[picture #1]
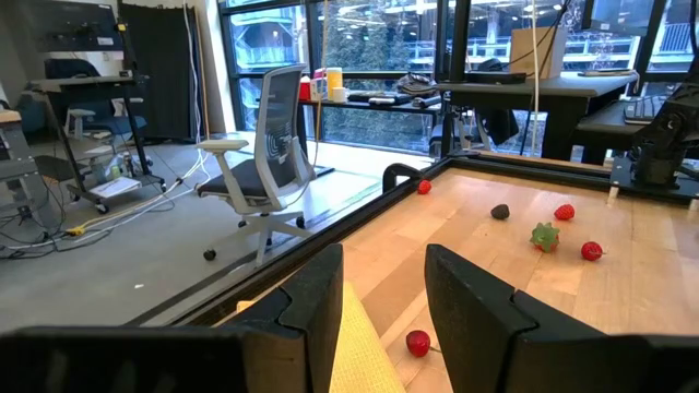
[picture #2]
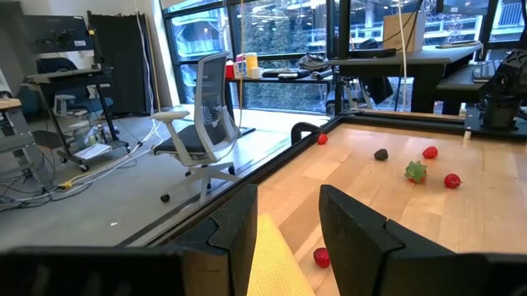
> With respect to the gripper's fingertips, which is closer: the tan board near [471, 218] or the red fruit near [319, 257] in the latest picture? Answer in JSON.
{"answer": "red fruit"}
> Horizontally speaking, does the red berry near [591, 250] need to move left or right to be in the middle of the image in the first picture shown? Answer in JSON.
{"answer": "left"}
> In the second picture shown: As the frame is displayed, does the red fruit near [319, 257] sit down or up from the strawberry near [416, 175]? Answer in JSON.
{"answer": "down"}
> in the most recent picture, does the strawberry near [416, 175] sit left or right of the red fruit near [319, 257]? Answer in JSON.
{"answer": "right"}
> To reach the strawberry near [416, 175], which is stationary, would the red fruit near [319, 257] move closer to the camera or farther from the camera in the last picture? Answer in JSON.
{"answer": "farther"}
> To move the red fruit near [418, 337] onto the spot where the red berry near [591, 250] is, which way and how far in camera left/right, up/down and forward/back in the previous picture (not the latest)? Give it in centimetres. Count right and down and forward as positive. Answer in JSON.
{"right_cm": 24.3, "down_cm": -6.0, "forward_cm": 12.7}
